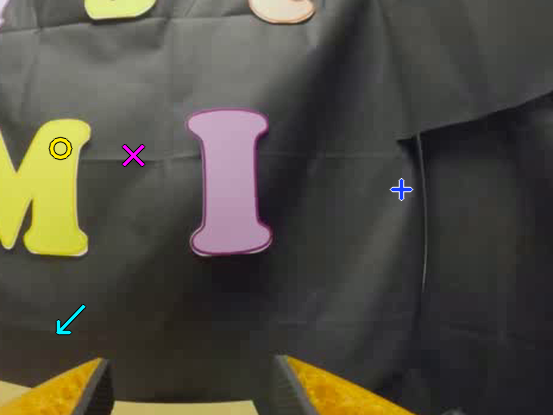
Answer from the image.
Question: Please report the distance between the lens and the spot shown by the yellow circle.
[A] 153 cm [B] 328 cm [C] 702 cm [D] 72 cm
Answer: D

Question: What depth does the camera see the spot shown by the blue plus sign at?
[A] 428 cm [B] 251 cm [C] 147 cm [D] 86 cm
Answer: D

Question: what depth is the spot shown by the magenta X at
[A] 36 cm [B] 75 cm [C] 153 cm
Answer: B

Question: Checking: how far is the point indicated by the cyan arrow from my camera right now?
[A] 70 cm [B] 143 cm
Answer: A

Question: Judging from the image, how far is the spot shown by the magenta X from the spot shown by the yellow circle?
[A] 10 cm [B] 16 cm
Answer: B

